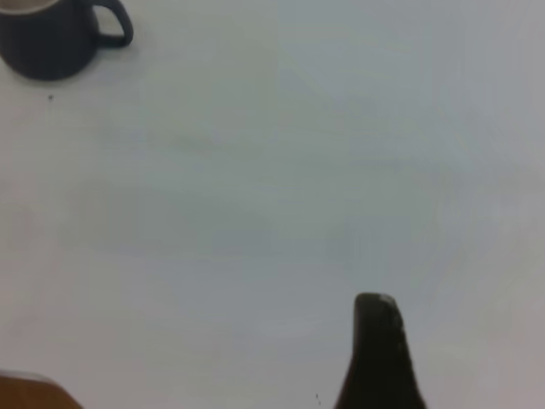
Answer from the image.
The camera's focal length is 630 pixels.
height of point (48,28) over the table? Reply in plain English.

It's 7.0 cm up.

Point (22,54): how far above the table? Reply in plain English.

Its height is 4.2 cm.

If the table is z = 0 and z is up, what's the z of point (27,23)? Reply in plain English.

It's 7.9 cm up.

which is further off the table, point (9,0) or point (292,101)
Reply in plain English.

It's point (9,0).

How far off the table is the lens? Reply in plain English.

The camera is at 46.4 cm.

